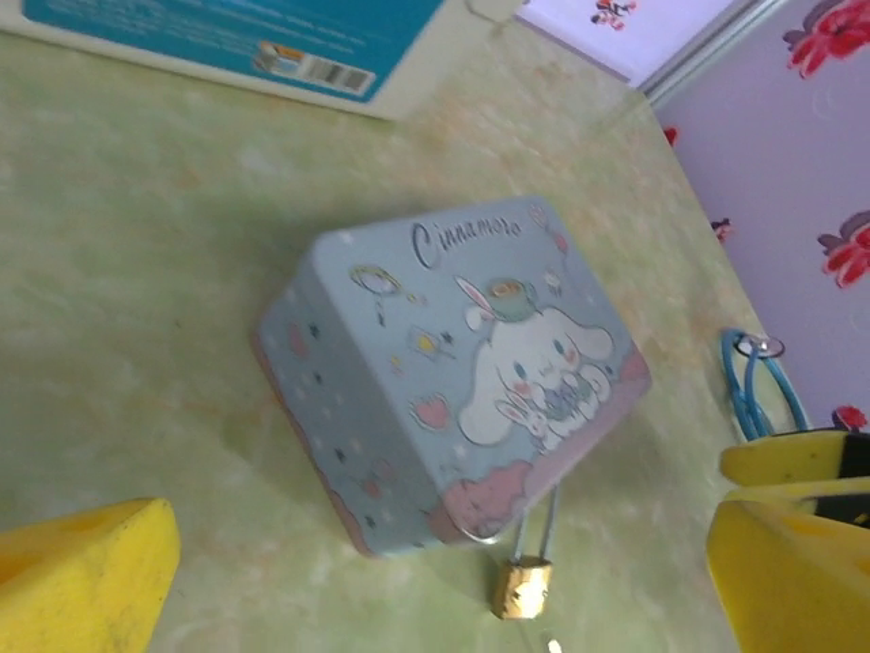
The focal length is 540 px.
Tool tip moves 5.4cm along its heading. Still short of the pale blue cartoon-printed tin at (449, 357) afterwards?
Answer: yes
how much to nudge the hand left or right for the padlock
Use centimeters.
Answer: 4.0cm right
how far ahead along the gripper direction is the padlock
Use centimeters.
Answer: 9.6cm
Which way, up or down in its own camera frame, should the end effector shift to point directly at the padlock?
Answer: down
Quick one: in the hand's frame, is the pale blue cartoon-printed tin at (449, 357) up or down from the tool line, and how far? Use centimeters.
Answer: 4.3cm down
